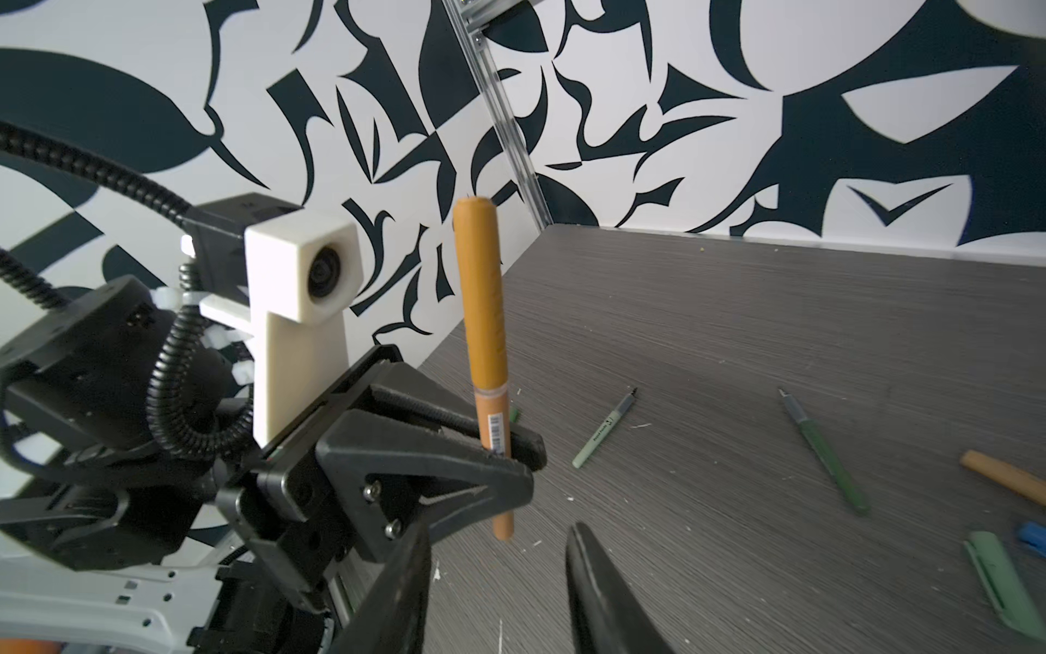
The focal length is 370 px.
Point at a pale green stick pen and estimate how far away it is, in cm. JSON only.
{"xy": [630, 398], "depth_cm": 46.1}
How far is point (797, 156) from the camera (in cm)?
47.8
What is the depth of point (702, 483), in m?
0.37
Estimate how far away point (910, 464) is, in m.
0.31
